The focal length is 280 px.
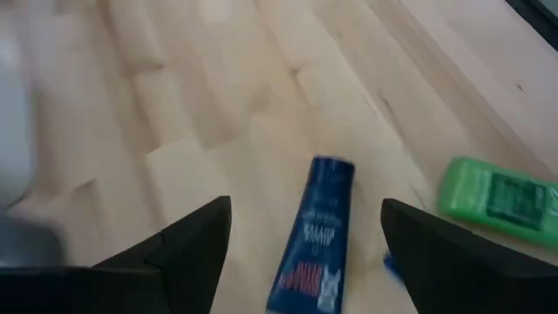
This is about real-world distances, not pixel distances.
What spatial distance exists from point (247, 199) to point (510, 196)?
16.2 centimetres

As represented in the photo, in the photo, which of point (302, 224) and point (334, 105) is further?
point (334, 105)

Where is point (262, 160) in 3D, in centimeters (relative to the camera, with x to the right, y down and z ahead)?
(-1.4, 0.1, 20.9)

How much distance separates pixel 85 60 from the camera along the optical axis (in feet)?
0.844

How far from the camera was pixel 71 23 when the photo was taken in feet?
0.899

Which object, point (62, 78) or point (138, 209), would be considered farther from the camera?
point (62, 78)

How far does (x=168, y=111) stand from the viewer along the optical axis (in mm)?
231

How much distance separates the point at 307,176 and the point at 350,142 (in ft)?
0.134

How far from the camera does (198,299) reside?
76mm

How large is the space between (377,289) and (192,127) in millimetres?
176

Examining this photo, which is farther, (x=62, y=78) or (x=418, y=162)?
(x=62, y=78)

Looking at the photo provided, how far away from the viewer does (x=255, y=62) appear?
0.238 meters

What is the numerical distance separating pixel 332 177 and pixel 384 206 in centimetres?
7.4

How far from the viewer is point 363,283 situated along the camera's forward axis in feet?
0.581

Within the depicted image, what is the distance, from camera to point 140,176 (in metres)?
0.216

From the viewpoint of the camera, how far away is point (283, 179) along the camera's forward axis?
0.203 metres

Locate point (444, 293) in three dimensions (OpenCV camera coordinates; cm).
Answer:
(4.2, 3.4, 7.2)

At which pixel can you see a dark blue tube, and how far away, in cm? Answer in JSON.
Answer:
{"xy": [316, 235], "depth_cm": 17.1}
